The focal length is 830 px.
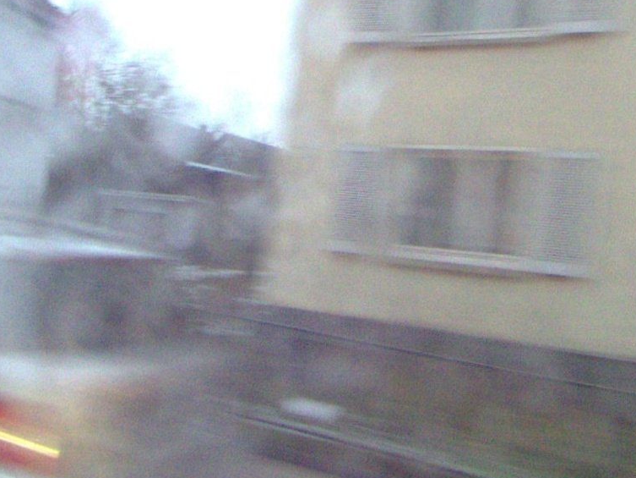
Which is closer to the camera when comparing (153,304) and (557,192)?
(153,304)

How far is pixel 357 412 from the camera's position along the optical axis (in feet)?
21.7

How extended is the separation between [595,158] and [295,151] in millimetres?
3648

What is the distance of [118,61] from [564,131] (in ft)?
88.9

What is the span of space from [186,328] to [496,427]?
3.87m

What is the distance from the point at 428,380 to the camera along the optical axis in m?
8.95

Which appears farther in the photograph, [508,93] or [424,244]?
[424,244]

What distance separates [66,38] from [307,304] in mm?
4907

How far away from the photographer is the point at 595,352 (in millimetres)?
8527

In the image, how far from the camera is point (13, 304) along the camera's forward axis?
2975mm

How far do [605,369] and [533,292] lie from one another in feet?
3.40

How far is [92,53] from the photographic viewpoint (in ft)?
22.2

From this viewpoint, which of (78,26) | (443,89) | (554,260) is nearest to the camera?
(78,26)

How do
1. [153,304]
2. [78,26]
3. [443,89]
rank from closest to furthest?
1. [153,304]
2. [78,26]
3. [443,89]

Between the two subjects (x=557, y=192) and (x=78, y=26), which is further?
(x=557, y=192)

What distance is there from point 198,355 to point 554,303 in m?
5.94

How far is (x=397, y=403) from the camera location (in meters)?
7.55

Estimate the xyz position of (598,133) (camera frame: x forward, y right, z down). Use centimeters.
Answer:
(867, 284, -102)

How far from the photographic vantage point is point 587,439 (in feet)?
22.1

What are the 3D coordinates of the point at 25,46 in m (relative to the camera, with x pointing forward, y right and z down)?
(25.87, -9.19, -5.79)

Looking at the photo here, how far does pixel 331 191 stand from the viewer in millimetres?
10220

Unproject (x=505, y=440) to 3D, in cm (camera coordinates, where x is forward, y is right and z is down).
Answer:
(624, 139, 144)

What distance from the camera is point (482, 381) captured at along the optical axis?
8.99 metres
